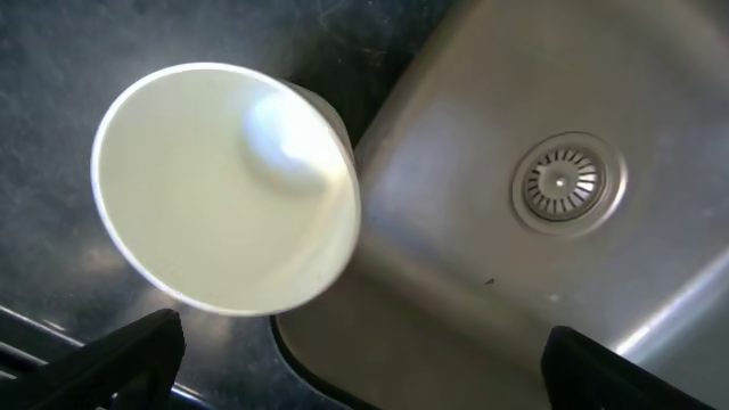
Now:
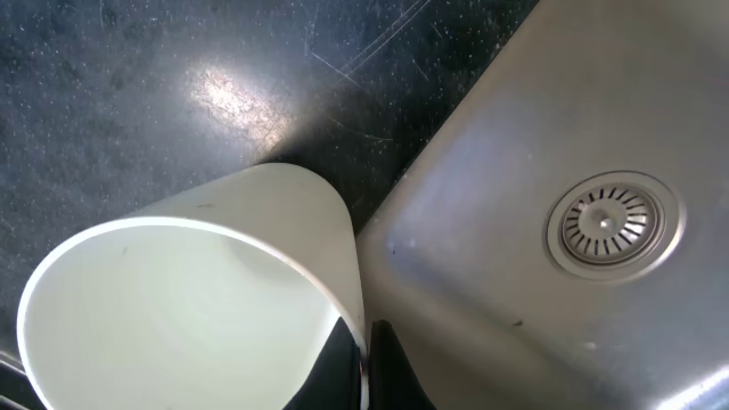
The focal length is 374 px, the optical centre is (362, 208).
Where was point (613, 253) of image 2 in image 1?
[569, 210]
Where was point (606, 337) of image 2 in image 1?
[567, 289]
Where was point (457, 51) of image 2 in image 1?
out of view
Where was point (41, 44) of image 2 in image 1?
out of view
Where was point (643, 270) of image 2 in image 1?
[595, 223]
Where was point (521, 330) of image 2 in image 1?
[493, 288]
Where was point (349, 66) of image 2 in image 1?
out of view
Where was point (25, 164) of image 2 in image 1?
[42, 86]
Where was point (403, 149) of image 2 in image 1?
[396, 62]
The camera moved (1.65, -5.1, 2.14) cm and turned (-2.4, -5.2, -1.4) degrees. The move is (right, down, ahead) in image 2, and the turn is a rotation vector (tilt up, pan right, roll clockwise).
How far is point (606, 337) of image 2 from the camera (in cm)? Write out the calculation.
Same point in image 1: (567, 289)
Lens distortion: small
Corrected for the turn = (567, 289) rotated by (2.4, 5.2, 1.4) degrees = (610, 282)
Disparity in y = 282 - 337 = -55 px
Pixels from centre = 282 - 208 = 74 px
Depth = (focal length × move down - pixels from centre × move ahead) / disparity = (374 × (-5.1) - 74 × 2.14) / (-55) = (-1907.4 - 158.36) / (-55) = -2065.76 / (-55) = 37.6 cm
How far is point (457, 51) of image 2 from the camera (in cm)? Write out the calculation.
Same point in image 1: out of view, so can't triangulate
Estimated depth ≈ 12.9 cm
